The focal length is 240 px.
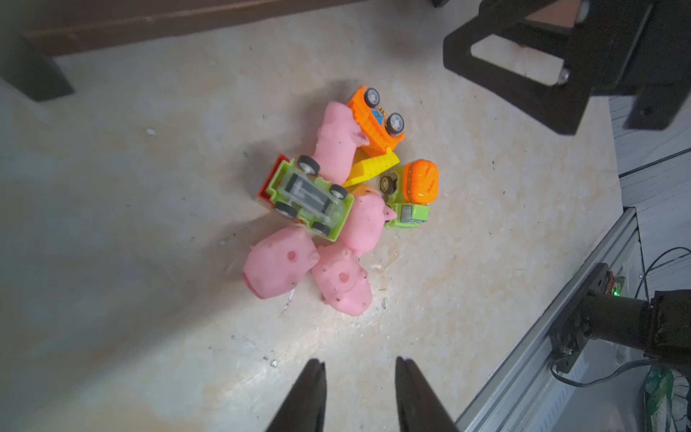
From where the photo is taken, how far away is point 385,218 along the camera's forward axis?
0.166 meters

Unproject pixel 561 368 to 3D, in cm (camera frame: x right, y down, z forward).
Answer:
(28.4, 18.2, 32.4)

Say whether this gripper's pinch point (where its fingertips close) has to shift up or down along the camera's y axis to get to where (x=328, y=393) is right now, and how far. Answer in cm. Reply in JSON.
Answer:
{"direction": "down", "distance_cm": 6.2}

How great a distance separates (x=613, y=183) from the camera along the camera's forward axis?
0.450 metres

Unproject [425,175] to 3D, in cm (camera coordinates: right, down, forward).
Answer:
(5.2, -3.1, 16.8)

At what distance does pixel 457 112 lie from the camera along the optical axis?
0.240 m

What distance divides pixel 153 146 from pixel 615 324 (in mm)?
515

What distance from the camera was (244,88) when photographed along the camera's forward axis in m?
0.147

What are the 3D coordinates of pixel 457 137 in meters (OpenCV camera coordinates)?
(0.107, -0.080, 0.241)

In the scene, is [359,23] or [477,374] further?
[477,374]

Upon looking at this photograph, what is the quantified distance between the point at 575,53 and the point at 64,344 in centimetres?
24.9

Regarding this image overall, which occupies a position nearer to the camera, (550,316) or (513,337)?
(513,337)

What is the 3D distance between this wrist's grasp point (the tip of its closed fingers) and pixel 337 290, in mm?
55

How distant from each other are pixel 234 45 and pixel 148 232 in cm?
11.1

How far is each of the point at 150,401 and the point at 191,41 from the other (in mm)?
181

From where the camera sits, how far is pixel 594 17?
0.294 ft

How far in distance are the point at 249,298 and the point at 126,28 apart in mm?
128

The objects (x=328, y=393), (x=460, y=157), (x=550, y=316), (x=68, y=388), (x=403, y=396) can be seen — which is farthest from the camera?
(x=550, y=316)

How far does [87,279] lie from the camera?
11.3 centimetres

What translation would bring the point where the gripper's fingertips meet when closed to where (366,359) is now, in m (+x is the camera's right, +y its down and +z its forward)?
(0.012, 0.048, 0.092)

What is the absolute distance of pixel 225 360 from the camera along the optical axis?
5.53 inches

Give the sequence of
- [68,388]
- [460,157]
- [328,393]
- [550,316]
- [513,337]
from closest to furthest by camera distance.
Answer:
[68,388] < [328,393] < [460,157] < [513,337] < [550,316]

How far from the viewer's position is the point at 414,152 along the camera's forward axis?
213mm

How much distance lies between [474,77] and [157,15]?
0.146 meters

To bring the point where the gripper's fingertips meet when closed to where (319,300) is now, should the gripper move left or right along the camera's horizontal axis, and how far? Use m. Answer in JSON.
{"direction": "left", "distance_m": 0.022}

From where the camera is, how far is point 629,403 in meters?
0.472

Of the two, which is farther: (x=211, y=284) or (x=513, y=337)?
(x=513, y=337)
